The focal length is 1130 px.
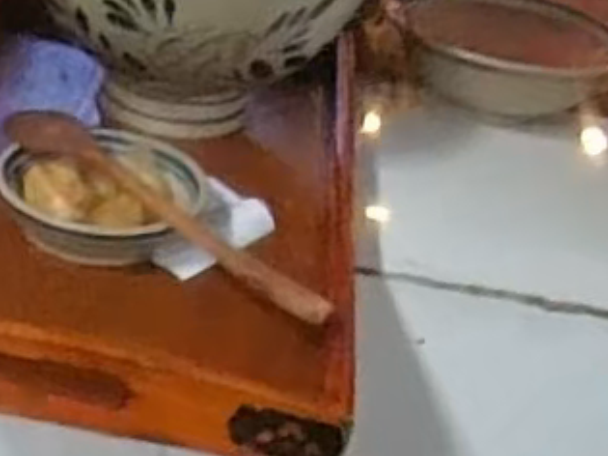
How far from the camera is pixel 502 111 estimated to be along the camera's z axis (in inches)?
33.24

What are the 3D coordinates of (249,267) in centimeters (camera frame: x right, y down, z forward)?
(-2.5, 1.8, 50.5)

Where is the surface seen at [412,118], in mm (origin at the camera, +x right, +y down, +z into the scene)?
(74, -78, 826)

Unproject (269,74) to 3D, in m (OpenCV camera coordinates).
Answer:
(-0.021, -0.088, 0.652)

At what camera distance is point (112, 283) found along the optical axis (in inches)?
21.63

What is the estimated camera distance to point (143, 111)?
706mm

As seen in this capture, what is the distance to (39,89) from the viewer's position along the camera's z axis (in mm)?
707

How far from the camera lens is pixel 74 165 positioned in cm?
57.1

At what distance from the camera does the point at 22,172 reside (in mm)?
563

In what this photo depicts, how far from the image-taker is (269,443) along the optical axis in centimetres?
45.5

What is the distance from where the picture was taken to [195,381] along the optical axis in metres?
0.45

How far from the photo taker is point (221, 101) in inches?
28.12
